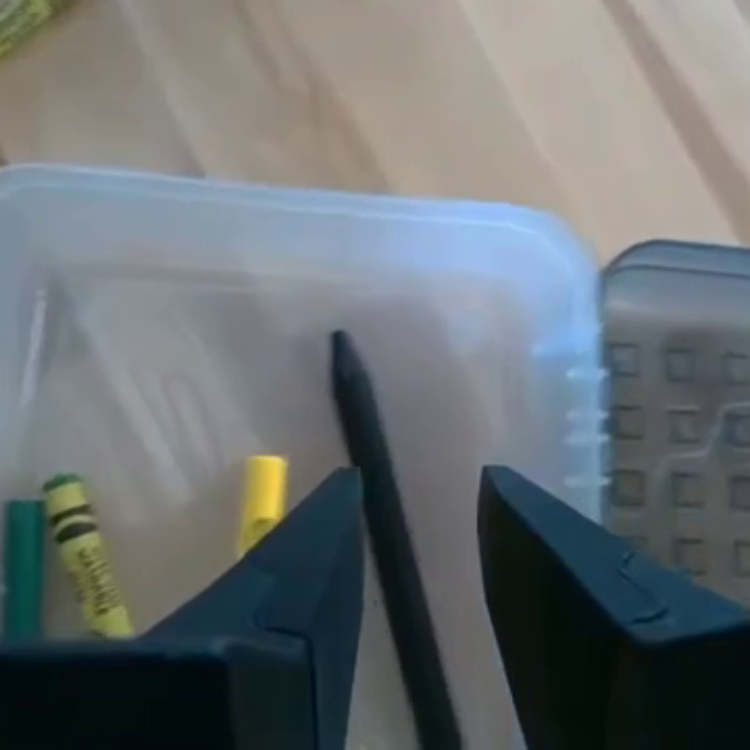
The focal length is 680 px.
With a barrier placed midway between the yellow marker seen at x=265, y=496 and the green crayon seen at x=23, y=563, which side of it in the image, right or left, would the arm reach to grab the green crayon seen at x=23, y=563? left
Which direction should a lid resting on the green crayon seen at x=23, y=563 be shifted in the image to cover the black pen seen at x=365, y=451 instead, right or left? right
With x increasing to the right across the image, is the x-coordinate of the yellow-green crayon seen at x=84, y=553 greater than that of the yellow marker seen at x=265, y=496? no
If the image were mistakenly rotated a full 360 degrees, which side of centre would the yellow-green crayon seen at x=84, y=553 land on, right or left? left
